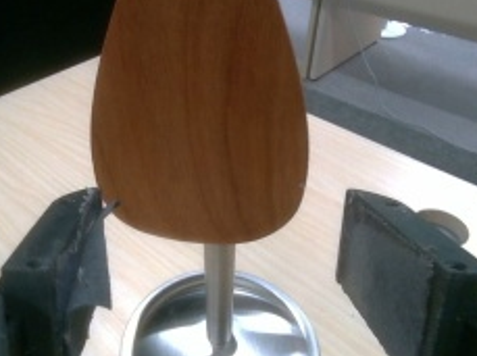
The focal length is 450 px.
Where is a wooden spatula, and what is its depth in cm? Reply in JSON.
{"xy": [201, 119], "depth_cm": 14.4}
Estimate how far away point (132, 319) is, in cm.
36.0
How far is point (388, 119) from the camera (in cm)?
178.0
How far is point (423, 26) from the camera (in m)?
1.579
